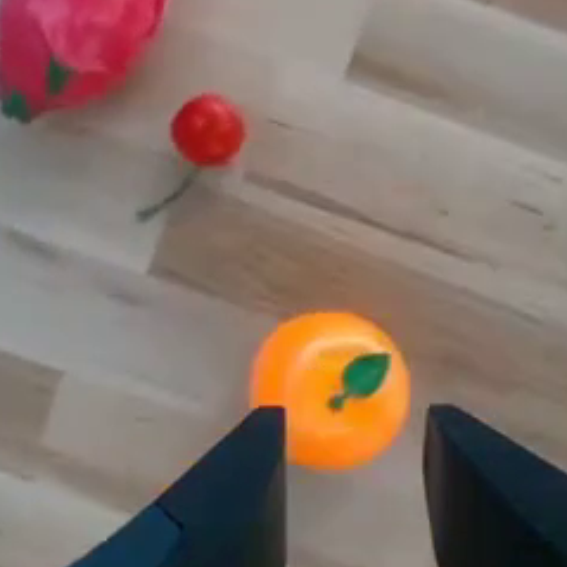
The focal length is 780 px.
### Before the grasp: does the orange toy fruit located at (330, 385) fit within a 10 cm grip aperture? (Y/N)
Y.

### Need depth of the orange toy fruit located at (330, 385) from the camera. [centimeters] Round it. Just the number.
24

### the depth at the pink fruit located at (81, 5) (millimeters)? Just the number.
236

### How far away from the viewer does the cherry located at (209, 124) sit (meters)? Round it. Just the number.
0.26

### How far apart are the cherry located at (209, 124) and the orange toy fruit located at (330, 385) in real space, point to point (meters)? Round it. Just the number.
0.10

